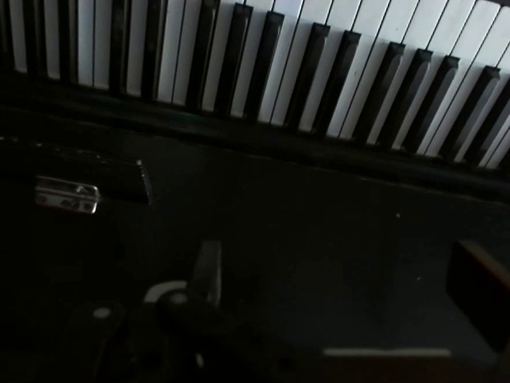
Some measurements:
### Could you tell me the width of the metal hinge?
2 cm wide.

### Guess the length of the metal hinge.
About 5 cm, I think.

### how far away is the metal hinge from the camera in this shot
I'd say 32 cm.

